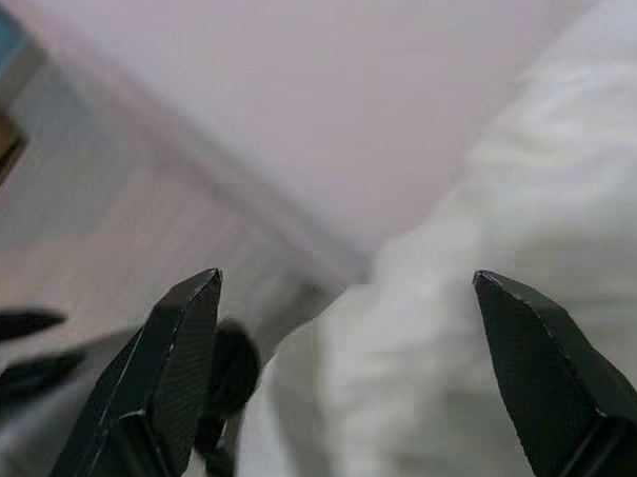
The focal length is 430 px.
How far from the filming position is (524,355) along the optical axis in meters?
0.09

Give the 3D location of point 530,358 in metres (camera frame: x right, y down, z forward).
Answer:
(0.043, 0.024, 0.087)

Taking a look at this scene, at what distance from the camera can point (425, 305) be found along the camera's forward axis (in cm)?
12.2

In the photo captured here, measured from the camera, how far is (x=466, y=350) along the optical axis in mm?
113

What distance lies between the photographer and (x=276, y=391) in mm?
129

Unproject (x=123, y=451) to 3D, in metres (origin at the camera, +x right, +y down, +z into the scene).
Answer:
(-0.031, 0.034, 0.067)

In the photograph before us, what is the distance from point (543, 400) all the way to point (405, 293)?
5.2 centimetres

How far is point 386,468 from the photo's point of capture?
0.11 meters

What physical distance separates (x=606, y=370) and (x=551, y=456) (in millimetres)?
19

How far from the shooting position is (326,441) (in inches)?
4.81

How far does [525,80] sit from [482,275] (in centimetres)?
10.9

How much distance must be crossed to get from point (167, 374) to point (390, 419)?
67 millimetres

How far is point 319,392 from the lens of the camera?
12.8cm

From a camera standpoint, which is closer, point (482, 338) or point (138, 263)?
point (482, 338)

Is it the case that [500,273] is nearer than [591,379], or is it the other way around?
[591,379]

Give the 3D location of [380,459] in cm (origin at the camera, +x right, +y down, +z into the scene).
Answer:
(1.7, 5.9, 11.5)

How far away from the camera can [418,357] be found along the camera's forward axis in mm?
119

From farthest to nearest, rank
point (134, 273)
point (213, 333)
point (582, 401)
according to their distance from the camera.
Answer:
1. point (134, 273)
2. point (213, 333)
3. point (582, 401)

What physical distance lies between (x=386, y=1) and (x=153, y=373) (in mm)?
237

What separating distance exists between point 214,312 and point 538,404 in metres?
0.07

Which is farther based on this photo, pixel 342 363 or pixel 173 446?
pixel 342 363

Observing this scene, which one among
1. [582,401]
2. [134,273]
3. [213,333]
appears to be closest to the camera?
[582,401]

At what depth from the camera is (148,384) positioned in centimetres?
7.0
